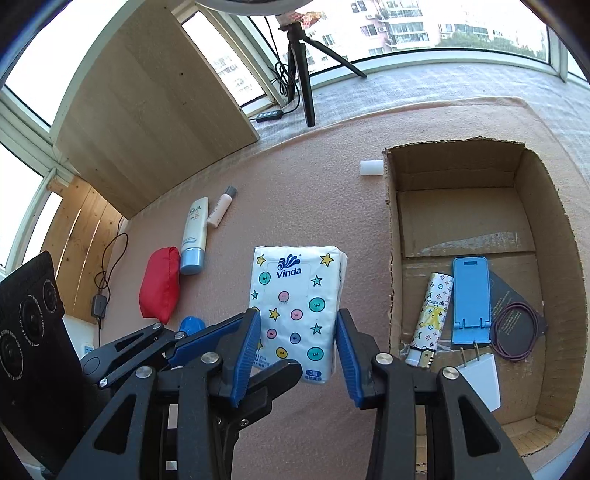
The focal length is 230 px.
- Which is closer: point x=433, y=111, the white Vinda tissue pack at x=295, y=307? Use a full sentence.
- Checking point x=433, y=111 against the white Vinda tissue pack at x=295, y=307, the one with less depth is the white Vinda tissue pack at x=295, y=307.
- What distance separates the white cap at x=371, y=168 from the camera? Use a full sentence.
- The estimated depth of the white cap at x=371, y=168 from the camera is 0.251 m.
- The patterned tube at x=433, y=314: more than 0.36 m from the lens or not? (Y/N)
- N.
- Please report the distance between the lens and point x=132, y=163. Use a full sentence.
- From where the picture was taken, point x=132, y=163 is about 0.435 m away.
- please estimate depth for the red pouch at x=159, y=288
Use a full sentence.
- From the viewpoint of this photo, the red pouch at x=159, y=288 is 0.293 m away.
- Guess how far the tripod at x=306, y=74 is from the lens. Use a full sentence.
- Measured from the camera, the tripod at x=306, y=74 is 0.293 m away.
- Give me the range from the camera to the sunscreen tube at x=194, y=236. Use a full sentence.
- Looking through the camera, the sunscreen tube at x=194, y=236 is about 0.329 m away.
